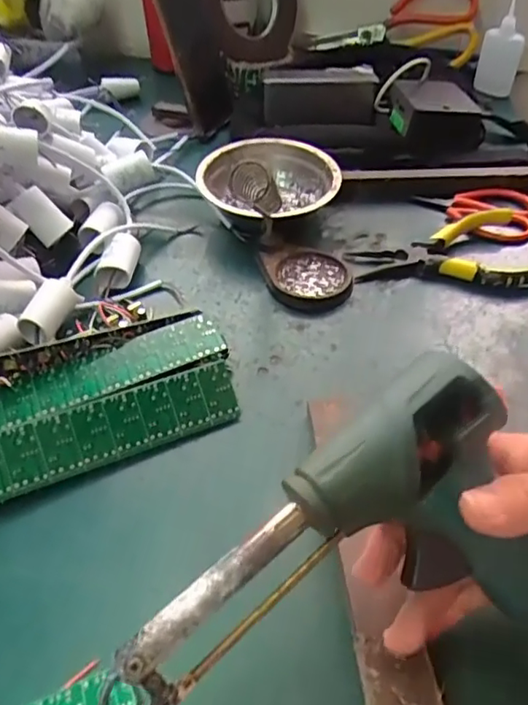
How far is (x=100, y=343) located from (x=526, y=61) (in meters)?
0.541

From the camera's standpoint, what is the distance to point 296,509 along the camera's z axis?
0.214 meters

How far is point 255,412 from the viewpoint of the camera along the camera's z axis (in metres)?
0.378

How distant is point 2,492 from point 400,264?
1.091 feet

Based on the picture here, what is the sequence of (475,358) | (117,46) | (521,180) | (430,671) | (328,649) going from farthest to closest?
(117,46), (521,180), (475,358), (328,649), (430,671)

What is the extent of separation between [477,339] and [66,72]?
637 millimetres

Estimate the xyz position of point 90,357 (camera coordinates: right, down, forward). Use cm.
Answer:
(-11.3, 0.4, 36.9)

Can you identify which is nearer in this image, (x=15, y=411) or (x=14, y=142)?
(x=15, y=411)

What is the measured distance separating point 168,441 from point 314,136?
37.5cm

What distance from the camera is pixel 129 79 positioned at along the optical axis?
0.671 meters

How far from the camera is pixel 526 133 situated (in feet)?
1.855

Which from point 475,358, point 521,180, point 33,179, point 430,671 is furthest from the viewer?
point 521,180

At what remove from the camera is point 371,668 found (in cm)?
24.5

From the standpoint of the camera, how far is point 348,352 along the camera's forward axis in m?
0.410

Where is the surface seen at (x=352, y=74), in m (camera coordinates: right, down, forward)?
(0.089, -0.279, 0.565)

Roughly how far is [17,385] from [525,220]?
1.397 ft

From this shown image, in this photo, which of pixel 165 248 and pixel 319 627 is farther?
pixel 165 248

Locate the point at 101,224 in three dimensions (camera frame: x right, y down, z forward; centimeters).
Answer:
(-14.6, -11.5, 50.6)

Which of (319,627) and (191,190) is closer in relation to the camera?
(319,627)

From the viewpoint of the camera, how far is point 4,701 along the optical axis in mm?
269

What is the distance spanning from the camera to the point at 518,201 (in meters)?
0.509

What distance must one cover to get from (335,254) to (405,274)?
6.3 cm

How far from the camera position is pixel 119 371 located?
362 mm
